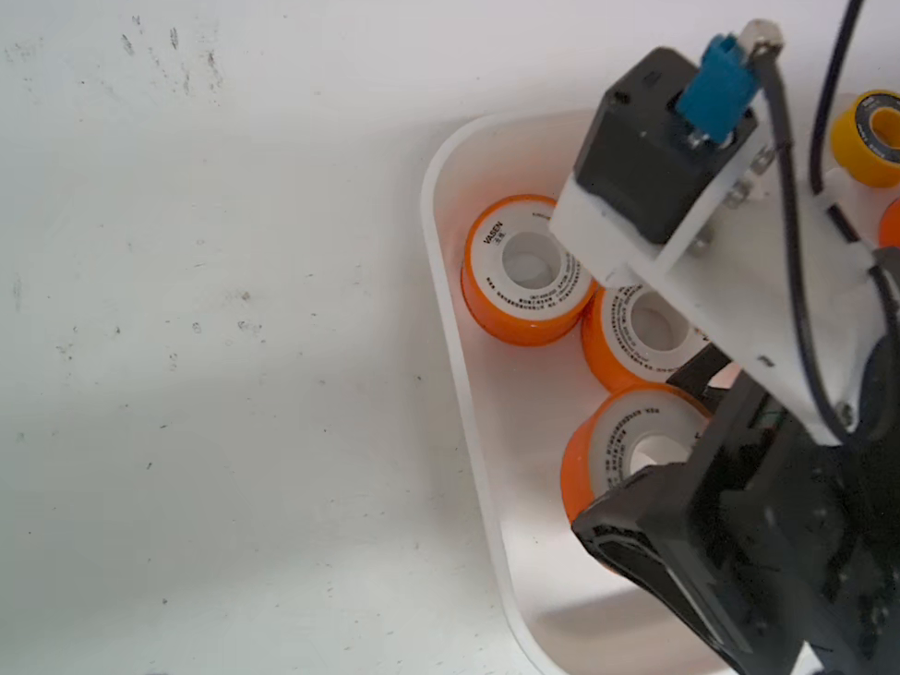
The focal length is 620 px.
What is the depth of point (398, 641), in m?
0.28
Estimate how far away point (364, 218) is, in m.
0.34
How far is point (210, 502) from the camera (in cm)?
28.9
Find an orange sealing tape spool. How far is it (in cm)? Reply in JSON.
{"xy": [526, 282], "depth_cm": 32.4}
